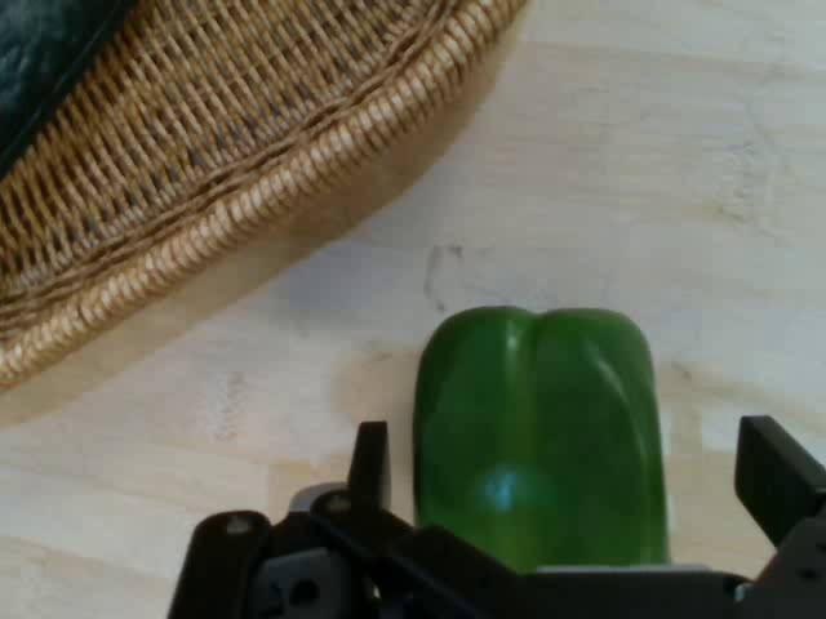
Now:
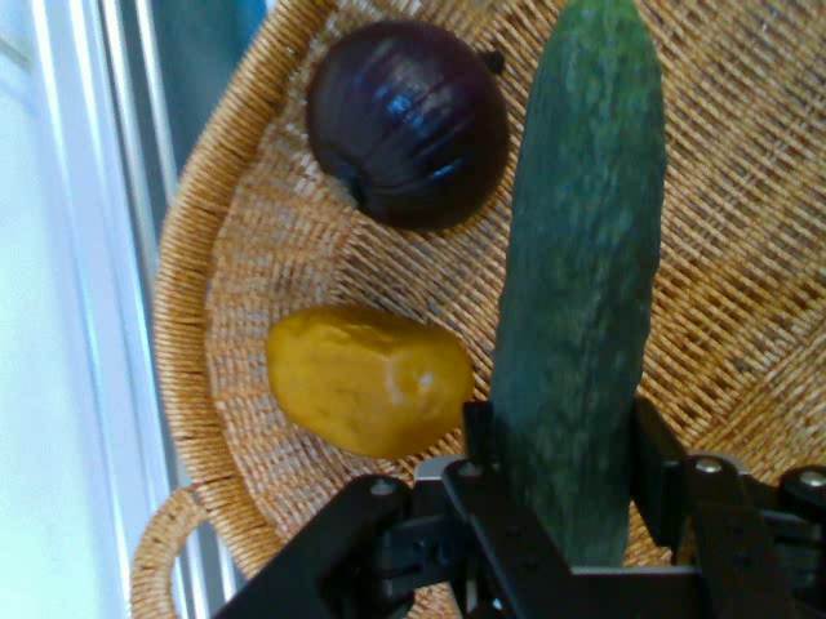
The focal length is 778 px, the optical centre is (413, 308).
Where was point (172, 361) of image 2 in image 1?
out of view
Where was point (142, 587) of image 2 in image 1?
out of view
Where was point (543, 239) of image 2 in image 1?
out of view
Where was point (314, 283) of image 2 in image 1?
out of view
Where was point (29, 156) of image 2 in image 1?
out of view
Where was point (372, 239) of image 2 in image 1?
out of view
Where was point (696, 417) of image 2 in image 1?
[131, 208]
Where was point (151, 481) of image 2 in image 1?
out of view
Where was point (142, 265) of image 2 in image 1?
out of view
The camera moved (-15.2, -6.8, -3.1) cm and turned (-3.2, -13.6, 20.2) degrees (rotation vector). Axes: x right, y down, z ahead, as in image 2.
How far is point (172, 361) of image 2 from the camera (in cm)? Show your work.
Match in image 1: out of view, so can't triangulate
Estimated depth ≈ 33.3 cm
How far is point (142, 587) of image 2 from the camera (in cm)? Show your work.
Match in image 1: out of view, so can't triangulate
Estimated depth ≈ 30.3 cm
